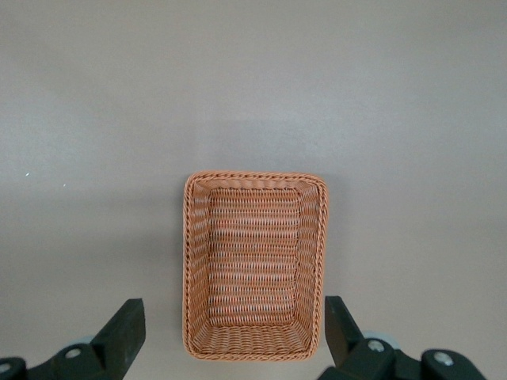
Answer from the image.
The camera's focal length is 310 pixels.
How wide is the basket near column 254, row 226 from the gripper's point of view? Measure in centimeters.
24.2 cm, roughly.
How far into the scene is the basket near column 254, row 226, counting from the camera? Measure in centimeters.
I'd estimate 58.4 cm.
